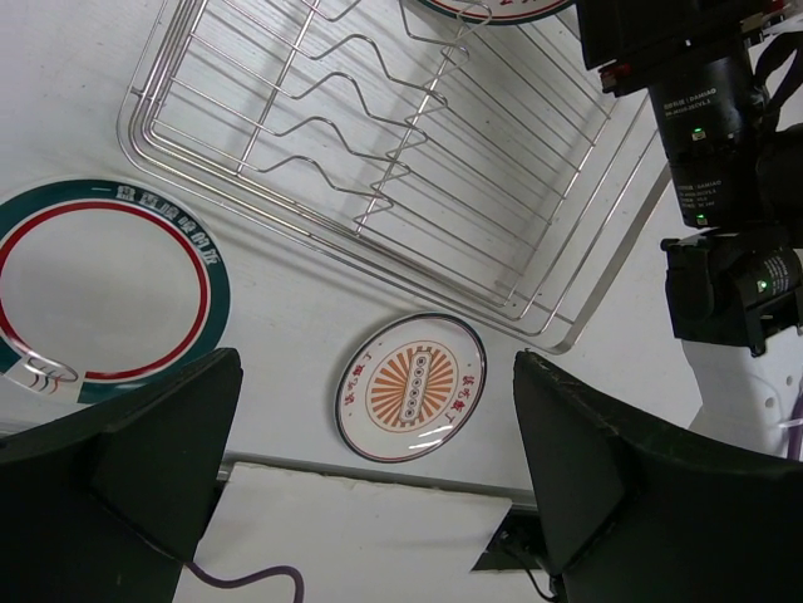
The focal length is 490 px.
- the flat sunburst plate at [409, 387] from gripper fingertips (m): 0.40
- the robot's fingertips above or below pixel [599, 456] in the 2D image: above
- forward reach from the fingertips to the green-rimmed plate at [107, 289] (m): 0.16
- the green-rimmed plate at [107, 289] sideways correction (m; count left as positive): 0.21
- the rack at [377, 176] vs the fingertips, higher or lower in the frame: higher
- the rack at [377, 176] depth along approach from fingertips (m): 0.29
